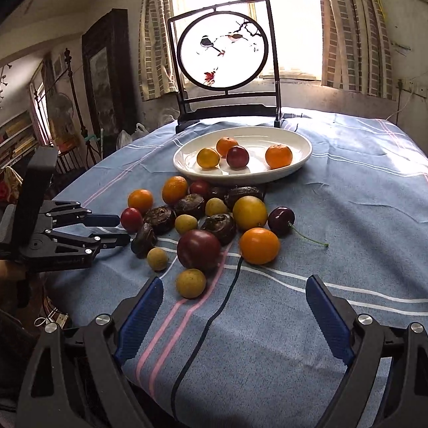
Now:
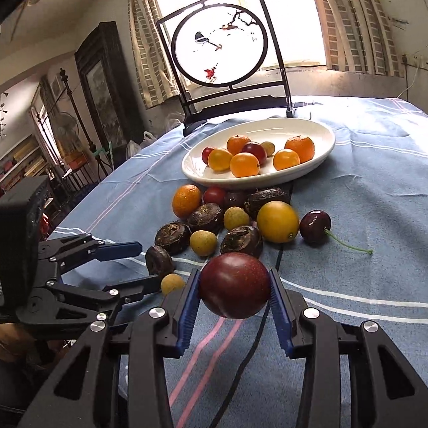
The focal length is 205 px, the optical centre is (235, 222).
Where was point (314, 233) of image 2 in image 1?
[279, 225]
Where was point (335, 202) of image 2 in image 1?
[302, 204]
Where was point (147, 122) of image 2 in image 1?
[140, 114]
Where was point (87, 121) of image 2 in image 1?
[83, 106]
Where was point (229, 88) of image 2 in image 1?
[225, 92]
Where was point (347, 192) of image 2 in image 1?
[314, 196]
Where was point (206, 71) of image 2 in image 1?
[205, 74]
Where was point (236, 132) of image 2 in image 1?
[226, 134]
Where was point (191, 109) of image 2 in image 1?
[186, 108]
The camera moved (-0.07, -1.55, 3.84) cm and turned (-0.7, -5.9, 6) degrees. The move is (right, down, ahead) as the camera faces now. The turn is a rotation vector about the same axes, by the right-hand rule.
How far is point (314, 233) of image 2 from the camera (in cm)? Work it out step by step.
Match in image 1: (279, 225)
Lens distortion: too large to triangulate
Depth by eye ~ 16.8 cm
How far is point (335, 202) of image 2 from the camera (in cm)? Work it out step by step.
Match in image 1: (302, 204)
Lens distortion: too large to triangulate
Depth by eye ~ 20.8 cm
